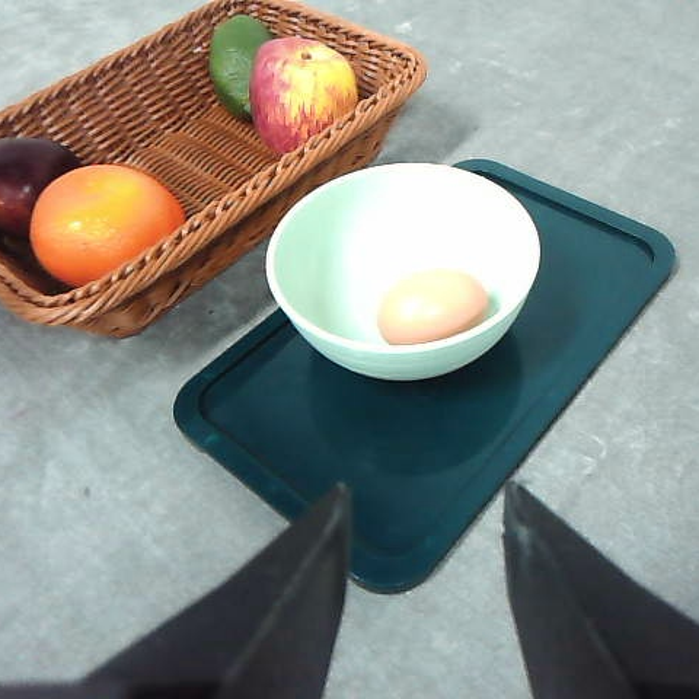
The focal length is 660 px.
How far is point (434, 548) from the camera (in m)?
0.28
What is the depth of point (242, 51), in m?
0.46
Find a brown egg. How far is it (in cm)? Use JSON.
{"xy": [434, 306], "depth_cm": 32.1}
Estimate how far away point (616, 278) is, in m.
0.38
